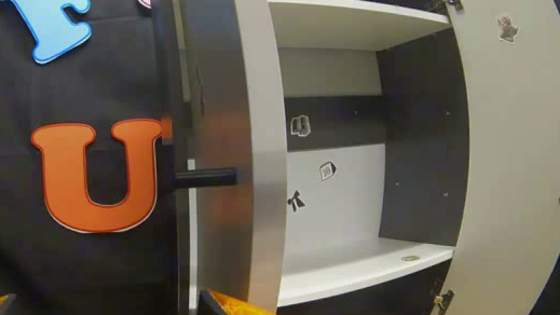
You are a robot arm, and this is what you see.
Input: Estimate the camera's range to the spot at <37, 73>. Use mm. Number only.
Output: 635
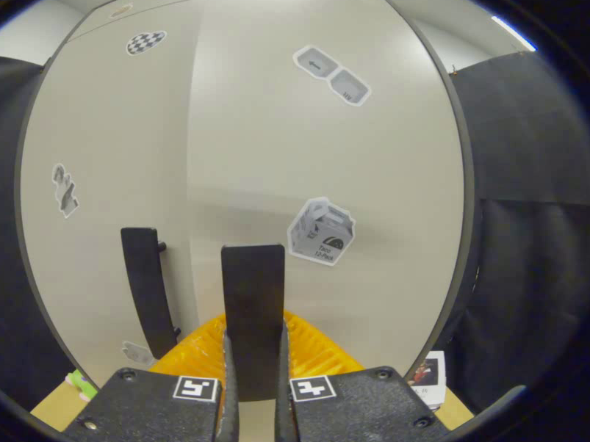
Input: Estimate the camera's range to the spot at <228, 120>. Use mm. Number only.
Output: 140
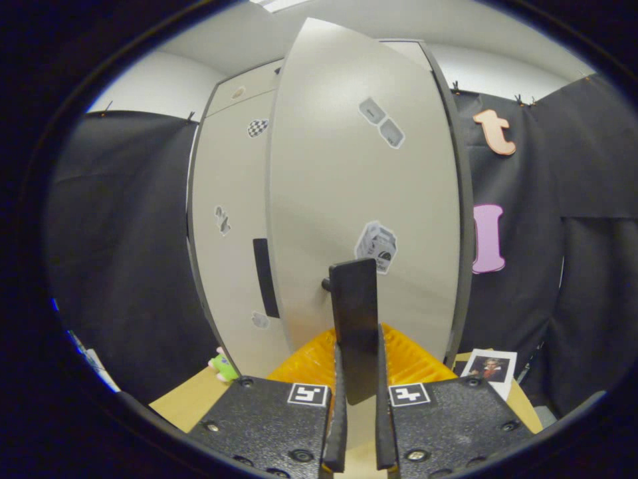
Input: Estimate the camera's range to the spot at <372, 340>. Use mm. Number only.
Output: 114
